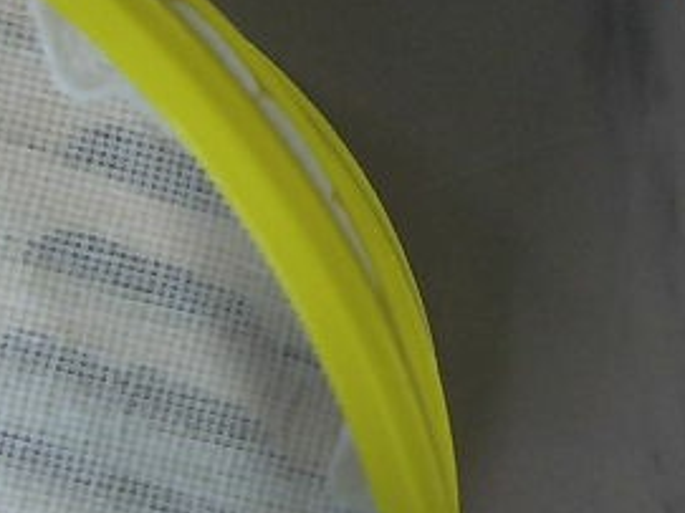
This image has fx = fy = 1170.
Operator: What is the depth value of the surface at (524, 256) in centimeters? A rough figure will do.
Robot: 25
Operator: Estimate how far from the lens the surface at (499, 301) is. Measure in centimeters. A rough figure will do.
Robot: 25
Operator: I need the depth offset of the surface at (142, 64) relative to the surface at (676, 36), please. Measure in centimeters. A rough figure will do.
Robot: -13
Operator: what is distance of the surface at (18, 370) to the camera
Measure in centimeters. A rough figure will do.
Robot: 15
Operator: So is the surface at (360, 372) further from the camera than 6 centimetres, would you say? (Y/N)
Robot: Y
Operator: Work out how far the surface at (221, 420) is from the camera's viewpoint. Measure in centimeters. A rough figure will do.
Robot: 15
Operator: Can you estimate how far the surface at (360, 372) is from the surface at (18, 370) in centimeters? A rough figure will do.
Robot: 6
